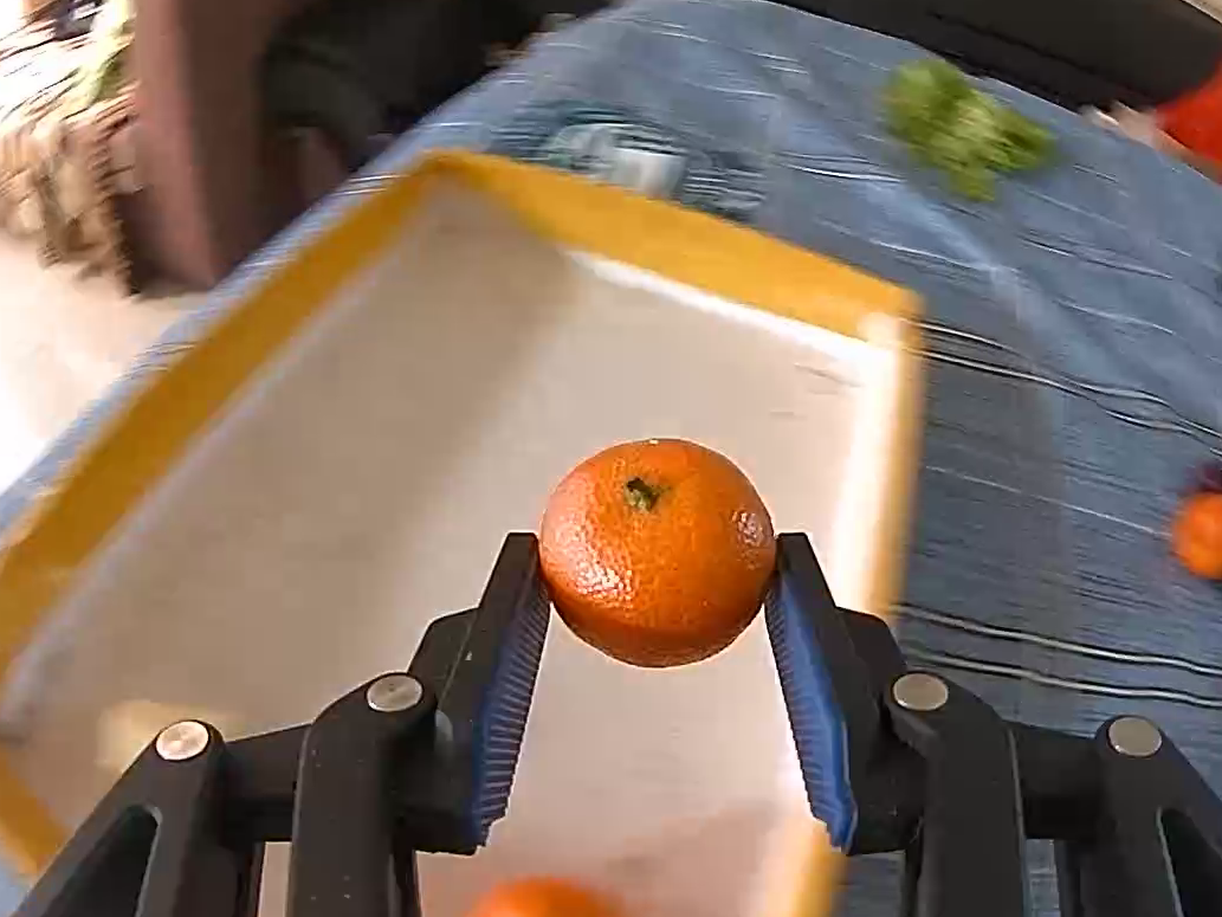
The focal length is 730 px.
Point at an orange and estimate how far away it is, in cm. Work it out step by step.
Pixel: (658, 536)
Opposite edges: (540, 563), (774, 542)
Span in the image = sqrt((774 - 540)^2 + (563 - 542)^2) = 235 px
Physical span ≈ 3.8 cm
Depth = focal length * physical span / span in the image = 730 * 3.8 / 235 = 11.8 cm
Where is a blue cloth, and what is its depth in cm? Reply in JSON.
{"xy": [1091, 354], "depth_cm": 34.4}
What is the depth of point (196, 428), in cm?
21.9
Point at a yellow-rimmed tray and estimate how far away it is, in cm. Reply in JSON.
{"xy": [257, 541], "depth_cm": 20.7}
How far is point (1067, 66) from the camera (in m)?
1.27
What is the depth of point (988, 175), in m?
0.48
